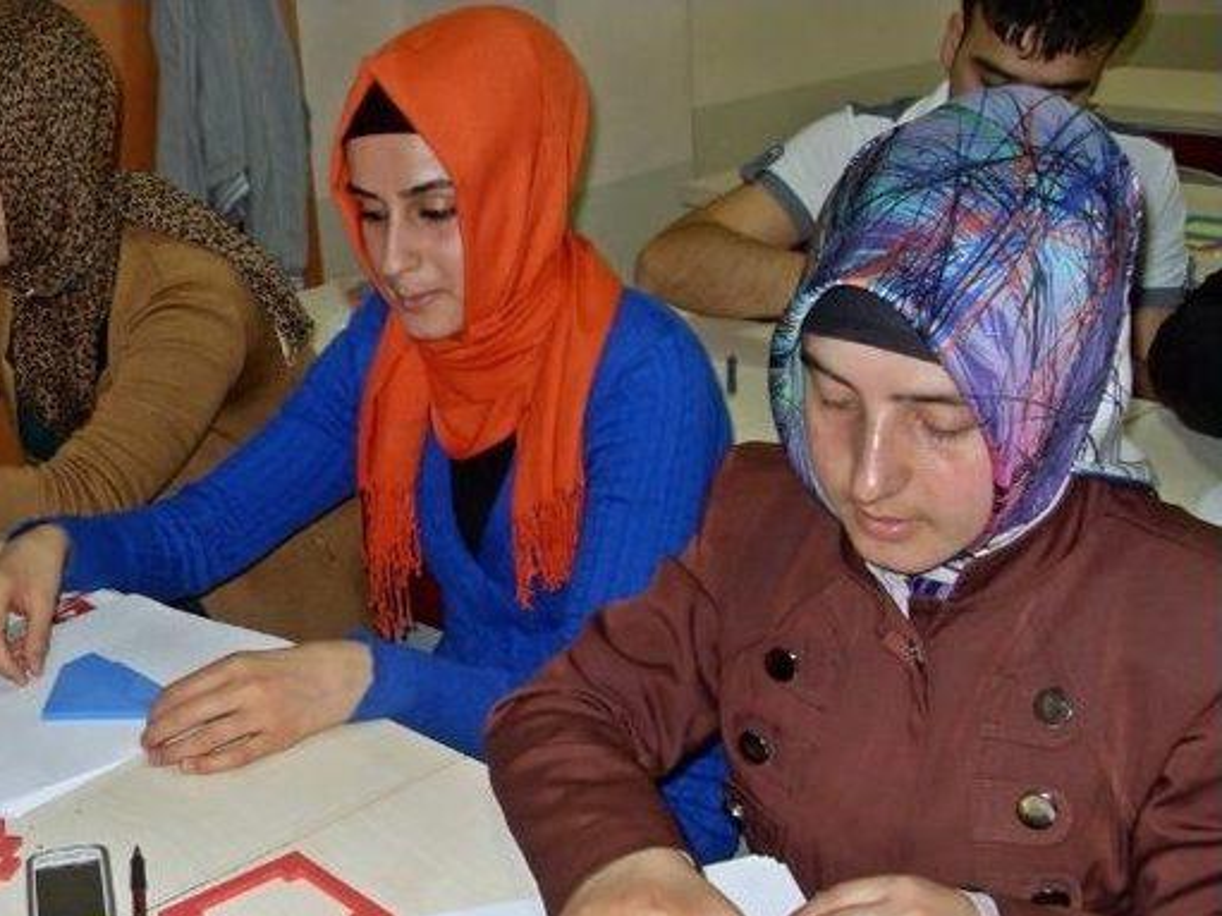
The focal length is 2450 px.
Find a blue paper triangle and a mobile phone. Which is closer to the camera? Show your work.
Blue paper triangle: pixel (99, 692), depth ≈ 196.6 cm
Mobile phone: pixel (70, 905), depth ≈ 170.0 cm
Depths: 170.0 < 196.6
Closer to the camera: mobile phone
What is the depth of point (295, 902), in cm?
171.5
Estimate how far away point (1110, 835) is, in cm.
162.1
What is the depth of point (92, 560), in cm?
218.7
